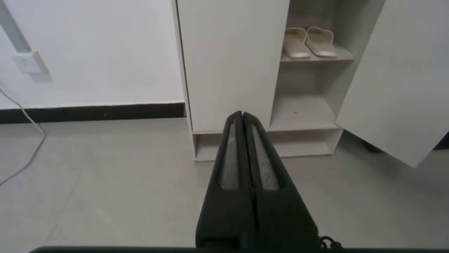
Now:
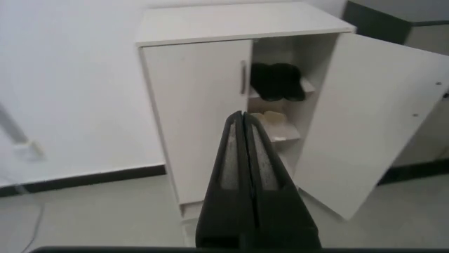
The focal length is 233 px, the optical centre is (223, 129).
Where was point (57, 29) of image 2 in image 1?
out of view
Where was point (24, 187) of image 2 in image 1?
[27, 113]
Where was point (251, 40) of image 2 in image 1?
out of view
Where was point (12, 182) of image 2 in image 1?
[16, 105]
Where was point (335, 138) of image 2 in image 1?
[414, 32]
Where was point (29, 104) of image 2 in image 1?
out of view
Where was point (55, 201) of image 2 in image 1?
[58, 131]
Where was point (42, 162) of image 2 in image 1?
[46, 83]
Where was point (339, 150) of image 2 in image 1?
[417, 51]
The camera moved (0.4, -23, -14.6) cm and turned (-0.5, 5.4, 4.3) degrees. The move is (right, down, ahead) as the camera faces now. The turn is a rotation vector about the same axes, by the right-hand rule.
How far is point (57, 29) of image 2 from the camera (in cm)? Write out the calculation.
In image 1: out of view, so can't triangulate
Depth ≈ 58.1 cm
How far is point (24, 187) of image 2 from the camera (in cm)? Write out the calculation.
In image 1: (27, 113)
Lens distortion: small
With the camera's turn undone = (27, 113) rotated by (0.5, -5.4, -4.3) degrees = (-15, 126)
Shift in y = 126 − 187 = -61 px
Pixels from centre = 126 − 129 = -3 px
Depth = (focal length × move down − pixels from centre × move ahead) / shift = (233 × (-23) − (-3) × (-14.6)) / (-61) = (-5359 − 43.8) / (-61) = -5402.8 / (-61) = 88.6 cm
